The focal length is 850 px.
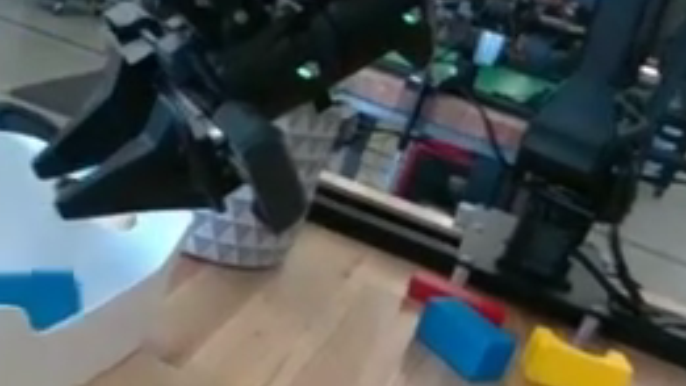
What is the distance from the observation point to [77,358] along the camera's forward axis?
378 millimetres

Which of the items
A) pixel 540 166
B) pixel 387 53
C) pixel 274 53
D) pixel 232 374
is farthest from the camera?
pixel 540 166

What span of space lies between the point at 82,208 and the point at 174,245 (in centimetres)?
6.3

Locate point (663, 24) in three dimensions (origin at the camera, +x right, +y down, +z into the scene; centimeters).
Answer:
(22.0, -11.5, 68.1)

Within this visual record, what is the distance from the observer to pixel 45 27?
497.6cm

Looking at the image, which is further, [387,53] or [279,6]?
[387,53]

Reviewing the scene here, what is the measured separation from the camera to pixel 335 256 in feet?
2.35

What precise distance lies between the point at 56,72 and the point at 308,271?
4.03m

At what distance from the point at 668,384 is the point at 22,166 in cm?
50.4

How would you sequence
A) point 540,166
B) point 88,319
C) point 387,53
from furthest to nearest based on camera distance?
1. point 540,166
2. point 387,53
3. point 88,319

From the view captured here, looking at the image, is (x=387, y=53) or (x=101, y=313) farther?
(x=387, y=53)

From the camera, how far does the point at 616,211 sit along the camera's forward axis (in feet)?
2.42

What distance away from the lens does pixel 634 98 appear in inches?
27.96

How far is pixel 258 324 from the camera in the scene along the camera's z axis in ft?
1.80

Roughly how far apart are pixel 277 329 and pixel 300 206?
188 millimetres

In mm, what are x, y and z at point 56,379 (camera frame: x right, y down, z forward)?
(-129, 84, 364)

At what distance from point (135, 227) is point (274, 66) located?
0.14 m

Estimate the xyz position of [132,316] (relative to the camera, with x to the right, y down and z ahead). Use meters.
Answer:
(-0.108, 0.063, 0.425)

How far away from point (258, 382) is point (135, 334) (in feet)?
0.26

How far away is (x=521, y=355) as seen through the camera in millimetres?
651

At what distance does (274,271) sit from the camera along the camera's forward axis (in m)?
0.64

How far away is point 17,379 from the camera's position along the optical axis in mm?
331

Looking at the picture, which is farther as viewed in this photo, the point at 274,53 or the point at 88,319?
the point at 274,53
